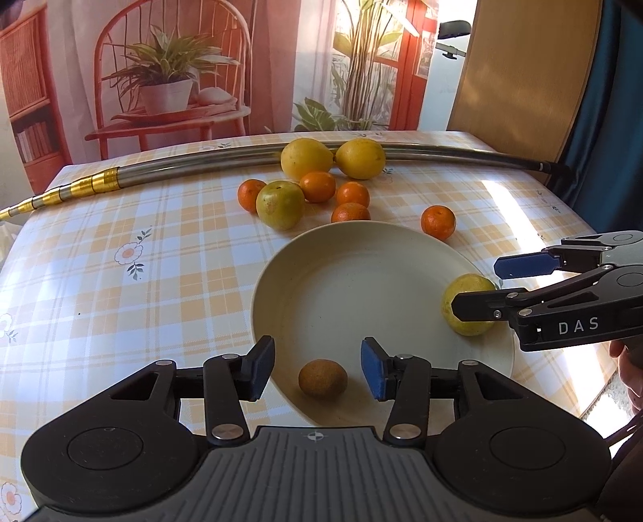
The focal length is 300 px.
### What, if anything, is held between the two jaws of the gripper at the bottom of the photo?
Nothing appears to be held.

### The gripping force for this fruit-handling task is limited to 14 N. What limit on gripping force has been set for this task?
14 N

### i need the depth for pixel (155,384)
approx. 7.3 centimeters

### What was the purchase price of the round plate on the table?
The price of the plate cannot be determined from the photo.

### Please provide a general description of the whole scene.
A table covered with a checked, floral-patterned cloth holds a round plate and an assortment of fruit, with a long metallic pole lying across the far side. A black gripper is in the foreground, and another gripper marked with letters reaches in from the right. Behind the table are a picture of a red chair with a potted plant and a blue curtain.

